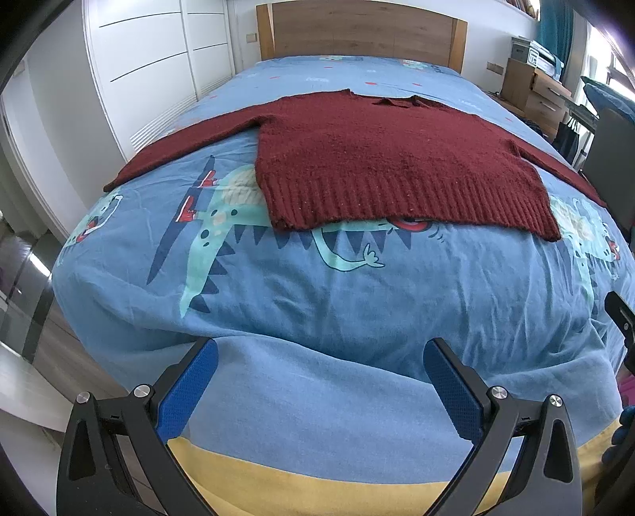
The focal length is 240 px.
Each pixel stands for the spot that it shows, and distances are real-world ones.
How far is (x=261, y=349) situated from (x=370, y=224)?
0.501 feet

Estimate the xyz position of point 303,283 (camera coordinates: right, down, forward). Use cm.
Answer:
(-1.4, 1.3, 21.0)

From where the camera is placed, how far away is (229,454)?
0.129 metres

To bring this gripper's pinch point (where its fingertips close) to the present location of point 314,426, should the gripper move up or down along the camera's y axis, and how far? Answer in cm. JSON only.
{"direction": "down", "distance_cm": 7.5}

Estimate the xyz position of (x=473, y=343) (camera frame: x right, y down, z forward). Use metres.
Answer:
(0.133, 0.065, 0.174)

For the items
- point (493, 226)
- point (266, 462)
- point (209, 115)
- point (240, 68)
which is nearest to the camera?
point (266, 462)

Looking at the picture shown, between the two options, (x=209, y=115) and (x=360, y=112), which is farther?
(x=209, y=115)

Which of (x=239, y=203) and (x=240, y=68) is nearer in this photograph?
(x=239, y=203)

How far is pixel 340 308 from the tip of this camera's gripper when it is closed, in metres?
0.069

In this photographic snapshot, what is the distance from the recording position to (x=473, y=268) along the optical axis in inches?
8.04

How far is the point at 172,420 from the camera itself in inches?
2.48

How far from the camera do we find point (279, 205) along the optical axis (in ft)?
0.745

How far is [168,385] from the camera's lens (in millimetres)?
70

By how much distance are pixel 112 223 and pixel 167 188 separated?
113 millimetres

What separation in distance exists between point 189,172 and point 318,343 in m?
0.326

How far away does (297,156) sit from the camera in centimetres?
28.2

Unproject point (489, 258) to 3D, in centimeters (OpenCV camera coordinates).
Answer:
(17.5, -0.9, 20.8)

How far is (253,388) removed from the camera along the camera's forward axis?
158mm

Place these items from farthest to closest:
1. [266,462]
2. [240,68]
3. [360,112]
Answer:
[240,68] > [360,112] > [266,462]

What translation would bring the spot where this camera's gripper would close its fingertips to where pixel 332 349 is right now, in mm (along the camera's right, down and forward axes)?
(11, 29, 55)

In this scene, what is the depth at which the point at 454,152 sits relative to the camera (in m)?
0.292

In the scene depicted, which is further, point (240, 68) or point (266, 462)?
point (240, 68)

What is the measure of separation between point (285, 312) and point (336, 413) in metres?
0.091

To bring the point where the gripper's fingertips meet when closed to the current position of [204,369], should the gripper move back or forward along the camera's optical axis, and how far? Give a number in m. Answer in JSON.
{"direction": "back", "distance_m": 0.034}

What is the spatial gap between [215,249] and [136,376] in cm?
15.8

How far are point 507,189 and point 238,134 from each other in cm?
44.6

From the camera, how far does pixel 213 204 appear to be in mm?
273
